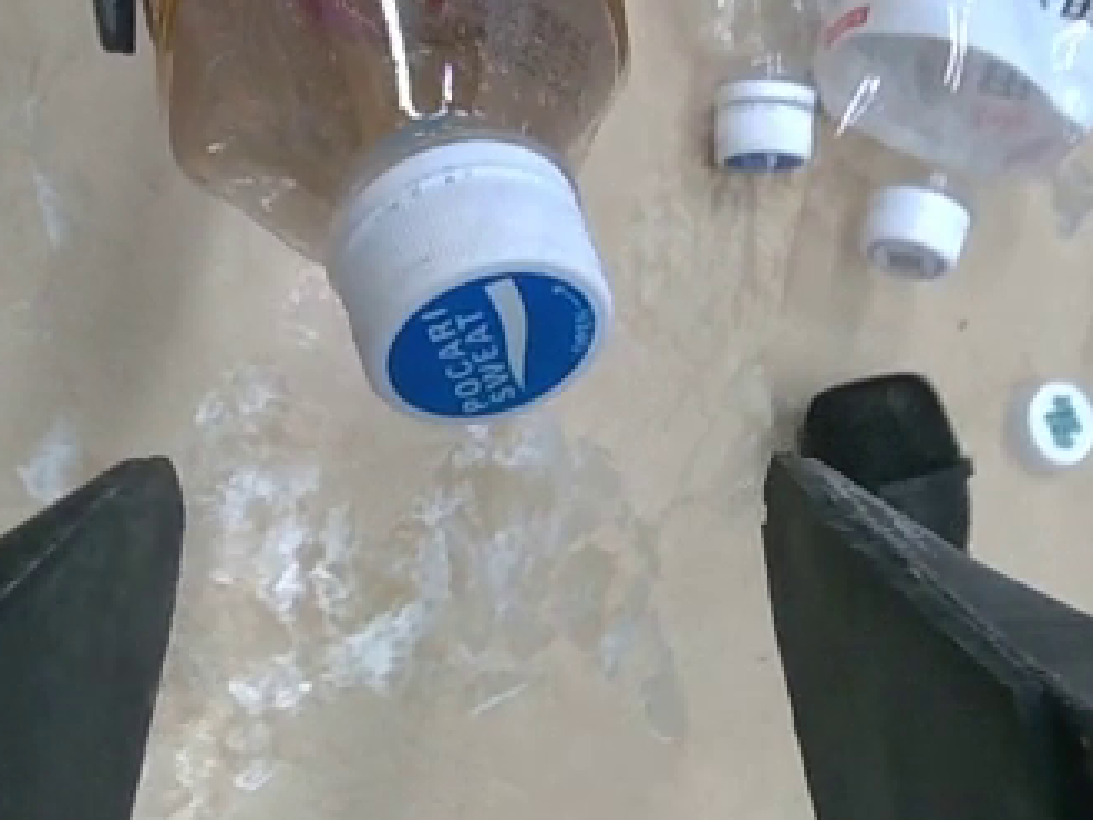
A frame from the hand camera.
breadth of the white cap near x=466, y=270: 3 cm
estimated depth of the bottle near x=968, y=54: 38 cm
